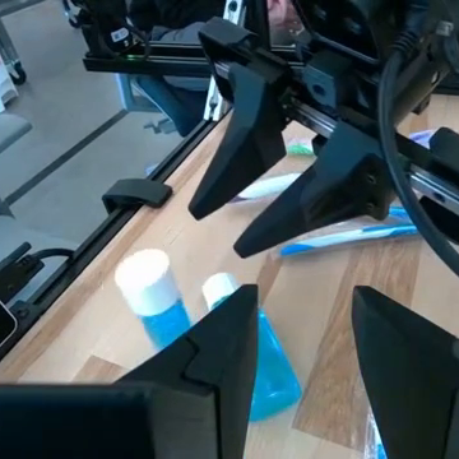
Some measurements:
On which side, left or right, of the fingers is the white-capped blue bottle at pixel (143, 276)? left
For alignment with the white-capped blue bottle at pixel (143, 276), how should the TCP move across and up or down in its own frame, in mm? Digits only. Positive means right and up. [-64, -26]
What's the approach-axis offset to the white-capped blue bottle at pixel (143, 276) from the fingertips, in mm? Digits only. 65
